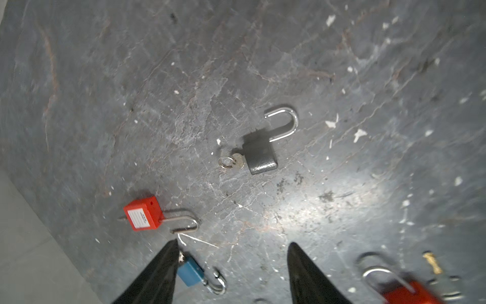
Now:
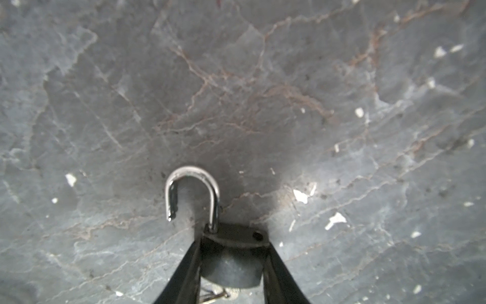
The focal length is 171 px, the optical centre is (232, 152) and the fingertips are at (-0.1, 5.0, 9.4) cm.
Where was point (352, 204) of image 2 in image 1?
[367, 121]
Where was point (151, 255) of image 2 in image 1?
[254, 177]
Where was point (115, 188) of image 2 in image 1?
[236, 141]
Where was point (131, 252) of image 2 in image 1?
[245, 177]
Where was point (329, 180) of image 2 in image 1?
[345, 110]
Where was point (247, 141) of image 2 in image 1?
[293, 101]
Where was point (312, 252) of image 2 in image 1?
[351, 160]
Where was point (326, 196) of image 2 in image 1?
[347, 120]
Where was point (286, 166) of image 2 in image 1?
[317, 109]
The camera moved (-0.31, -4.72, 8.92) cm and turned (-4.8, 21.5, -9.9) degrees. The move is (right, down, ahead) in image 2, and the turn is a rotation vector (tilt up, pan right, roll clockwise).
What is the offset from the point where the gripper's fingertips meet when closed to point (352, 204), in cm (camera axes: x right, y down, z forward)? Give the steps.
Same point in image 1: (367, 121)
Lens distortion: small, but non-square pixels can throw off triangulation
Estimated depth ≈ 8.6 cm
Right of the camera ≈ 6.1 cm
Down from the camera ≈ 2.4 cm
From the fingertips = (right, down, depth) - fingertips = (6.1, 2.4, 8.6) - (-0.1, 5.0, 9.4) = (6.2, -2.6, -0.8) cm
Would closing now pinch that exact spot? no
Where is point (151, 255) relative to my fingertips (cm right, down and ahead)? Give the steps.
Same point in image 1: (254, 177)
Lens distortion: small
Without the rotation = (254, 177) rotated by (4.8, -21.5, 9.9) degrees = (186, 161)
Parallax in y = 161 - 255 = -94 px
Pixels from centre = 161 - 152 = 9 px
Depth = (focal length * move down - pixels from centre * move ahead) / parallax = (171 * (-4.72) - 9 * 8.92) / (-94) = (-807.12 - 80.28) / (-94) = -887.4 / (-94) = 9.4 cm
Right of the camera ≈ -4.5 cm
Down from the camera ≈ 5.4 cm
From the fingertips = (right, down, depth) - fingertips = (-4.5, 5.4, 9.4) - (-0.1, 5.0, 9.4) = (-4.4, 0.4, 0.0) cm
Would closing now pinch that exact spot? maybe
